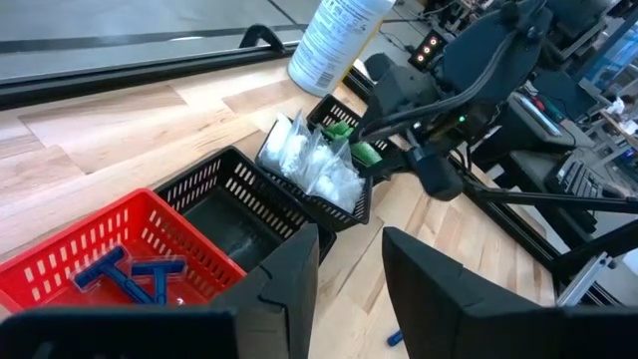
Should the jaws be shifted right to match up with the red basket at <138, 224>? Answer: no
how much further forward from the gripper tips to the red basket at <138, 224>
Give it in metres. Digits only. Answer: 0.154
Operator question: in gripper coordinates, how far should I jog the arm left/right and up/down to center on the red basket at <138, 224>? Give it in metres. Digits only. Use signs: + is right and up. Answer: (-0.172, -0.075)
